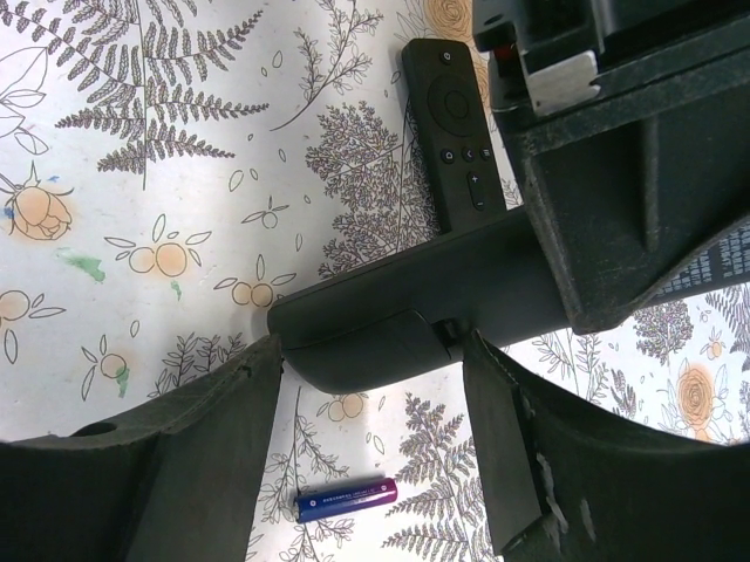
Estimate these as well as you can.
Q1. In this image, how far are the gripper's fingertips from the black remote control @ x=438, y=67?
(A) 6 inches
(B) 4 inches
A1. A

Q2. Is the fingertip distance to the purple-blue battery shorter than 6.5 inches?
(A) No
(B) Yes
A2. B

